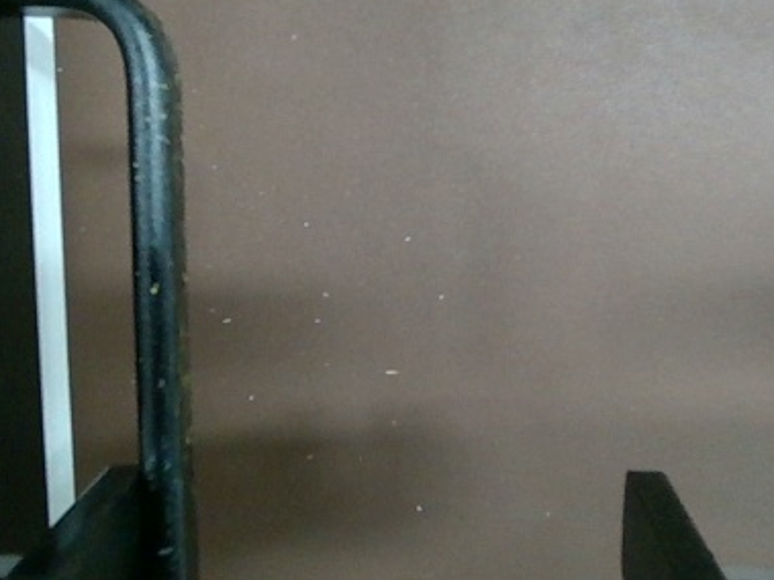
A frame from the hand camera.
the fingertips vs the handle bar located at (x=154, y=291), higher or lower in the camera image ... Lower.
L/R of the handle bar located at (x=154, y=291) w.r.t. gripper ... Left.
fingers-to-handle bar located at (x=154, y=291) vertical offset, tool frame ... 0.053m up.
